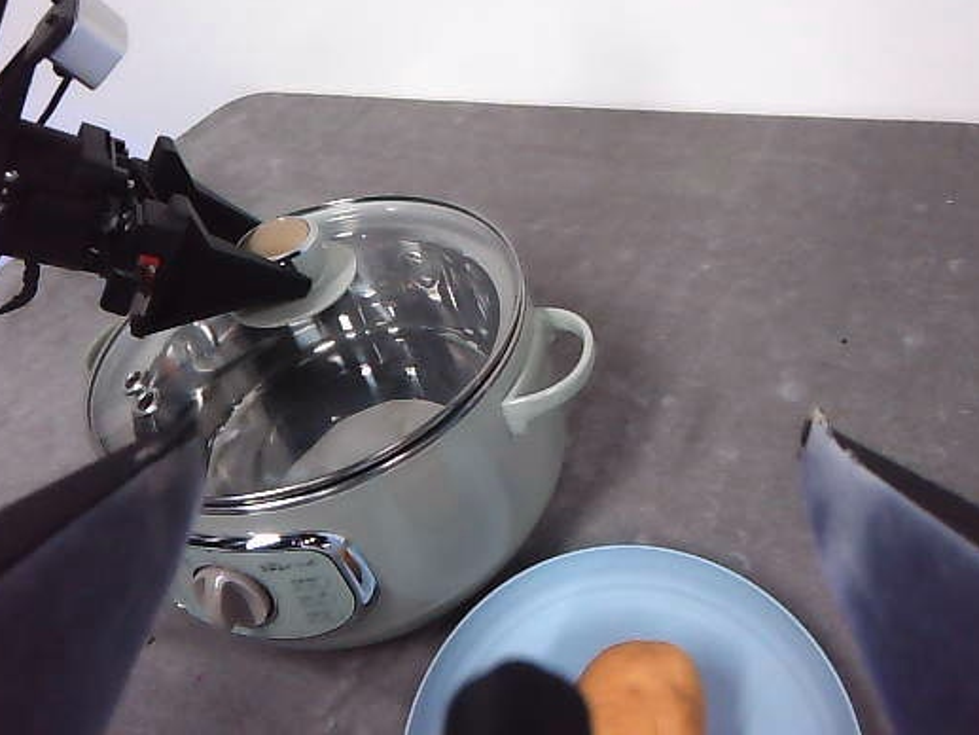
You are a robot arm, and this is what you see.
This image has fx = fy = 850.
### What is the lateral distance, with direction, from the gripper tips to the steamer at (453, 518)? In cm, please. Just the number. Count right as positive.
-2.3

### Is the gripper going to be short of the steamer at (453, 518) even after moving 9cm in the direction it points?
yep

